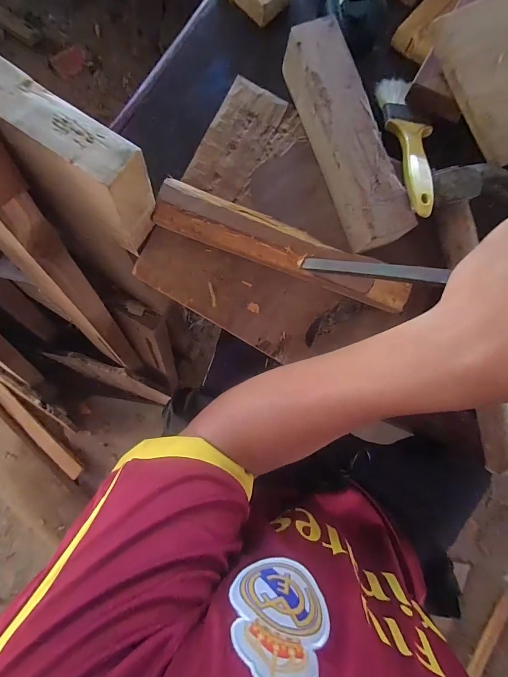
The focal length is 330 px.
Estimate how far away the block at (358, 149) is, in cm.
28.5
